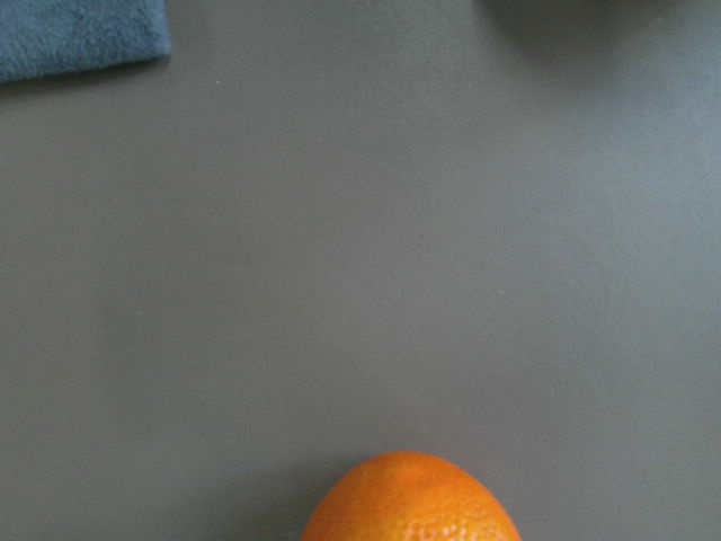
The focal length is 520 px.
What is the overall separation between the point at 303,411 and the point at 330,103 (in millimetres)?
117

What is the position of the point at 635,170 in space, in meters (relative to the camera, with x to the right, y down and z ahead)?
(0.105, -0.038, 0.200)

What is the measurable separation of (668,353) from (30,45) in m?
0.262

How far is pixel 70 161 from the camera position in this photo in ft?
0.648

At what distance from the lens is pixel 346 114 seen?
0.657 feet

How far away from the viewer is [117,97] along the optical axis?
200 mm

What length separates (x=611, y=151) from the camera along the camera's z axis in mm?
200

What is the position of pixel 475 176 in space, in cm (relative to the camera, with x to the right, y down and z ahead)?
(4.4, -3.5, 19.9)

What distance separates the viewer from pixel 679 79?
20.3 cm

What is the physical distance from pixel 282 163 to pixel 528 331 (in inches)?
4.43

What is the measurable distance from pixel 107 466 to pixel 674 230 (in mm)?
229

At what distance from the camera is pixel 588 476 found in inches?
7.55

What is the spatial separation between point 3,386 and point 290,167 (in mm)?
133

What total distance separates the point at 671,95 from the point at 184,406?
221 mm

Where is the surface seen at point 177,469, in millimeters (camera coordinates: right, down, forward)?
(-67, 73, 190)

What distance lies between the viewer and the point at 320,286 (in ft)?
0.641

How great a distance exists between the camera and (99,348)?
193 millimetres

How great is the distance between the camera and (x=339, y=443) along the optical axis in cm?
19.1
